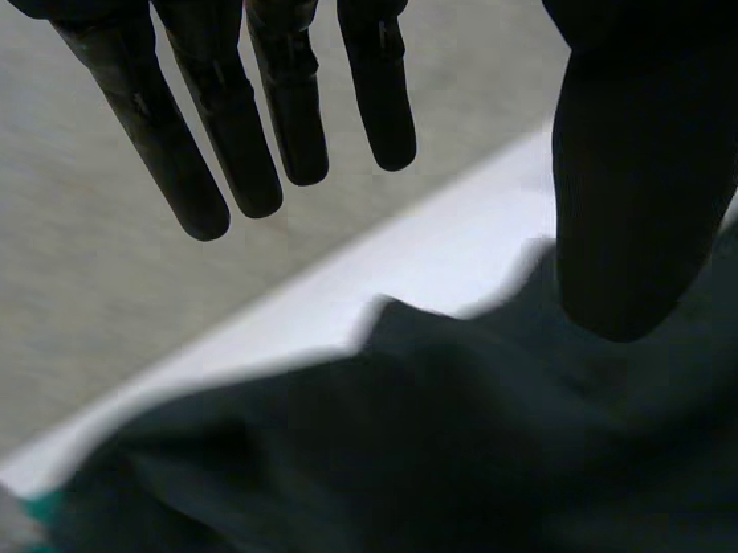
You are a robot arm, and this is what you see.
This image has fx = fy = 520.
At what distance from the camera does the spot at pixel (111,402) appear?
66.7 cm.
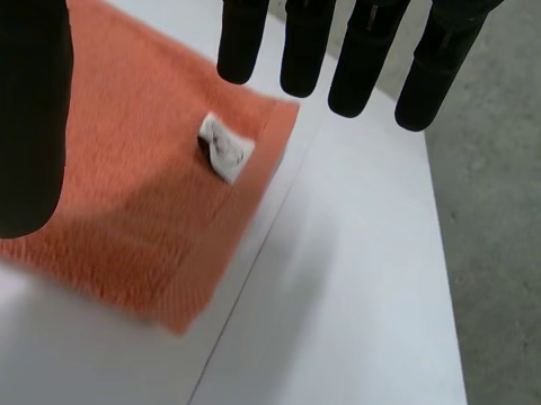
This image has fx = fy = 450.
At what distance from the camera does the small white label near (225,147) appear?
25.3 cm.
